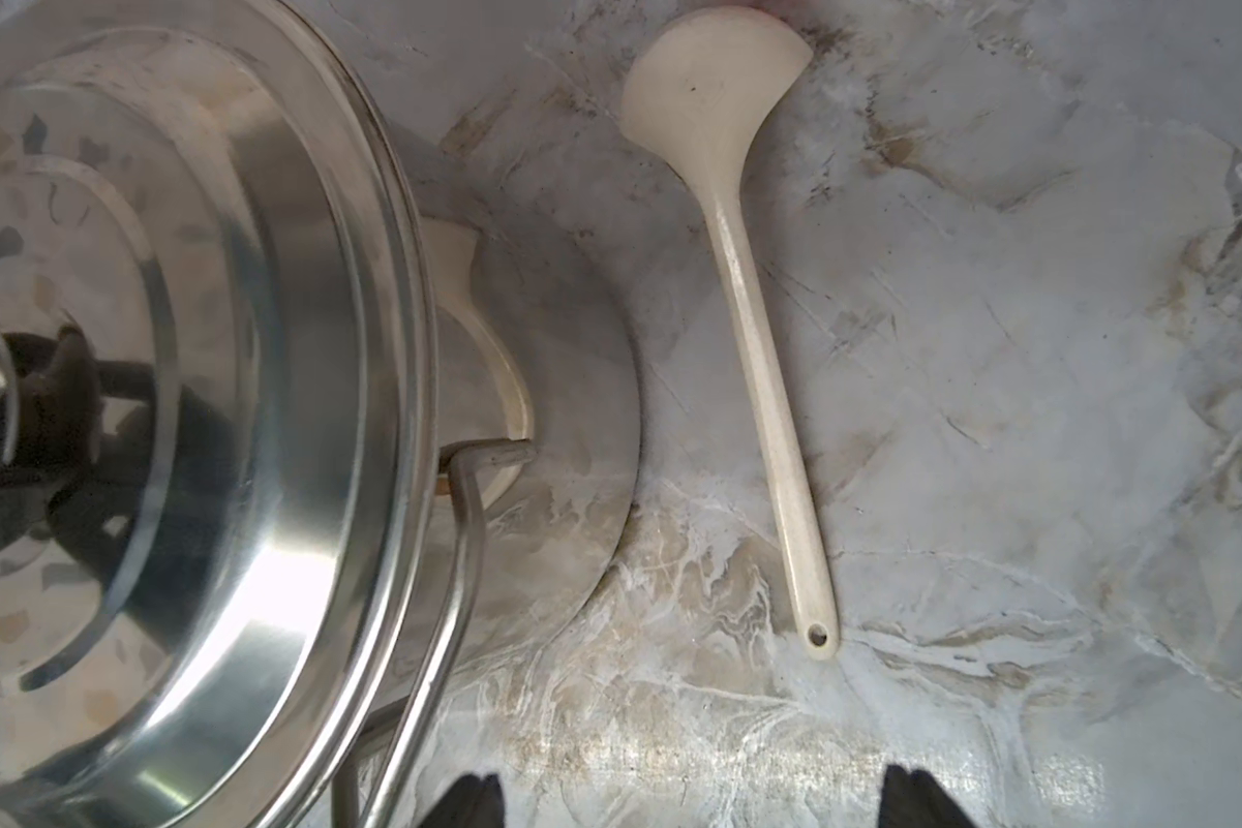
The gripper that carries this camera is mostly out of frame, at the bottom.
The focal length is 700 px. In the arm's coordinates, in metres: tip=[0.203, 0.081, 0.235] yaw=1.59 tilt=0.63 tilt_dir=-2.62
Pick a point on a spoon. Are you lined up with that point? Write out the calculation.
Spoon: pixel (750, 310)
Spot straight below the gripper: (870, 579)
Offset right in the image ~ -0.048 m
Offset up in the image ~ 0.111 m
Image right, in the arm's axes = (cos(yaw), sin(yaw)) = (cos(1.59), sin(1.59)) = (-0.019, 1.000)
Image up, in the arm's axes = (-sin(yaw), cos(yaw)) = (-1.000, -0.019)
Move = offset right * image right + offset up * image up = -0.048 * (-0.019, 1.000) + 0.111 * (-1.000, -0.019) = (-0.110, -0.050) m
New position = tip + move = (0.203, 0.081) + (-0.110, -0.050) = (0.093, 0.031) m
Distance to move = sqrt((-0.110)**2 + (-0.050)**2) = 0.121 m
Lined up (within 0.02 m)? 0.121 >= 0.02, so no
